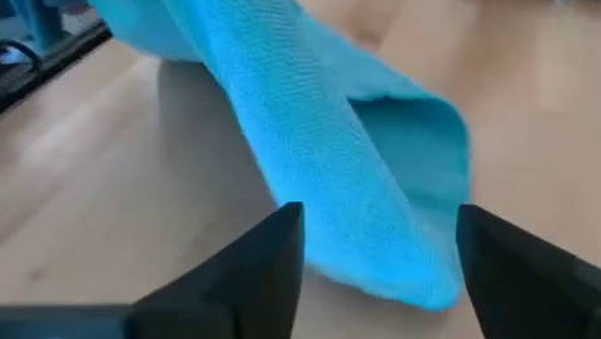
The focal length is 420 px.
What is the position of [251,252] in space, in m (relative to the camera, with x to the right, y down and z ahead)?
(-0.009, 0.016, 0.081)

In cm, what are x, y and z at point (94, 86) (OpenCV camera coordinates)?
(-16.2, -6.5, 34.6)

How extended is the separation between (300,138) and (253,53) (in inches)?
1.39

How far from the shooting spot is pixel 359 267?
0.586 ft

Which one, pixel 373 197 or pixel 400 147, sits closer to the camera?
pixel 373 197

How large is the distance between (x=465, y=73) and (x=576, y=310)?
1.097 feet

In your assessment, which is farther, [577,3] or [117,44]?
[577,3]

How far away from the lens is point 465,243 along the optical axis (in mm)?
102

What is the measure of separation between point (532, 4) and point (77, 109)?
479 mm

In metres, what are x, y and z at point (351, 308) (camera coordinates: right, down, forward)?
(0.026, 0.070, 0.209)

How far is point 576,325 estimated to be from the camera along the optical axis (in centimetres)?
5.9

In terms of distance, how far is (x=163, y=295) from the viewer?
6.6 cm

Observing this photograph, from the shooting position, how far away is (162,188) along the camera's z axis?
0.882ft

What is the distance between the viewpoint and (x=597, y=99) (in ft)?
1.08

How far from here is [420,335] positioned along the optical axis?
0.649 feet

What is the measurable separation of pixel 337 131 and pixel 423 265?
6.9 centimetres

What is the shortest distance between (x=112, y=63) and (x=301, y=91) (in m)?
0.27

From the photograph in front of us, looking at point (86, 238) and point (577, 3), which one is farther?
point (577, 3)

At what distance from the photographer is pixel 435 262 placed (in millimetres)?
176

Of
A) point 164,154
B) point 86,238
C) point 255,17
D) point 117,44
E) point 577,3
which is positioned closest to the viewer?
point 255,17

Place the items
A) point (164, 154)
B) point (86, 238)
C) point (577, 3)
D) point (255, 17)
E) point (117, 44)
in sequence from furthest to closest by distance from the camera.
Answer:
point (577, 3) > point (117, 44) > point (164, 154) > point (86, 238) > point (255, 17)

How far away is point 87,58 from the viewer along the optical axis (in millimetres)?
375

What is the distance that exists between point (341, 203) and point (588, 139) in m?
0.24
